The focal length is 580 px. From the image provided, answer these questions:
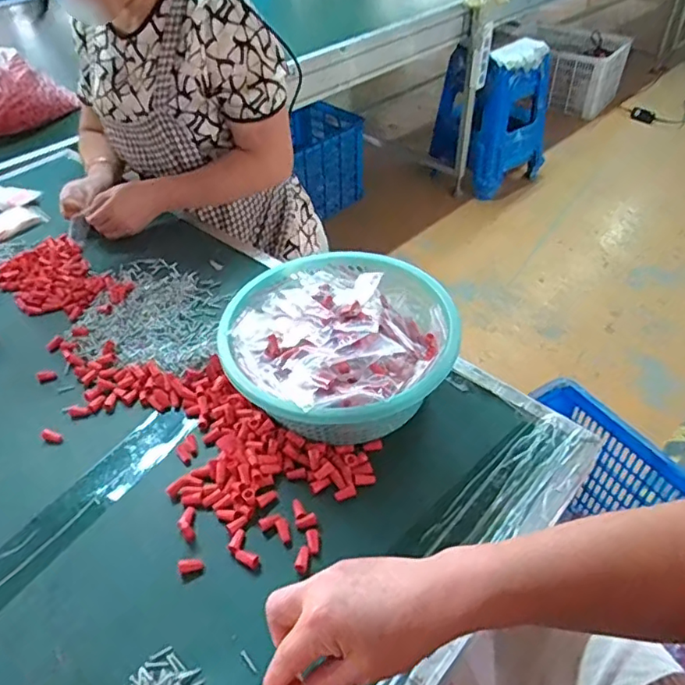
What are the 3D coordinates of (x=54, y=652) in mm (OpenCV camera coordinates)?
(-259, 278, 517)

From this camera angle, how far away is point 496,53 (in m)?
2.095

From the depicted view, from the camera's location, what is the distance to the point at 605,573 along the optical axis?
0.357 meters

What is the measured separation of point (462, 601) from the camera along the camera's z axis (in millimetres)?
357

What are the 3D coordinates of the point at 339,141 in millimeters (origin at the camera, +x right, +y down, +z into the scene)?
(-11, -780, 2239)

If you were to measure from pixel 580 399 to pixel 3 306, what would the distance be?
1.103m

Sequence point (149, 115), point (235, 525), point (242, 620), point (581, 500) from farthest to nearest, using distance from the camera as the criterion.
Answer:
1. point (581, 500)
2. point (149, 115)
3. point (235, 525)
4. point (242, 620)

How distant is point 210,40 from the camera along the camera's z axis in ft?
2.973

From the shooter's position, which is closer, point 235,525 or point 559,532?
point 559,532

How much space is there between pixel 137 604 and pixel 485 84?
2.190 m

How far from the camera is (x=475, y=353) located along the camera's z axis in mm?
1812

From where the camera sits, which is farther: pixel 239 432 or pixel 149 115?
pixel 149 115

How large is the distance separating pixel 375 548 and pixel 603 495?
0.918 meters

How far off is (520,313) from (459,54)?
1.064 m

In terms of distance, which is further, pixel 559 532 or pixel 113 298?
pixel 113 298

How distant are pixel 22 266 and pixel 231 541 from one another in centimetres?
61.8

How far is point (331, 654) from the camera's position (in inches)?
14.13

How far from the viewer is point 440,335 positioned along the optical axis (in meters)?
0.669

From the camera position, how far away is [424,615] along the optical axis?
1.163ft

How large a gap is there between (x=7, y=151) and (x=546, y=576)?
4.972 feet

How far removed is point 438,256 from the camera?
6.824 feet

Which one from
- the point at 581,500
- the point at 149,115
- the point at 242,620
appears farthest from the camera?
the point at 581,500

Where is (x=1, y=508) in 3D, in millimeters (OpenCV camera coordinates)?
(-371, 180, 627)
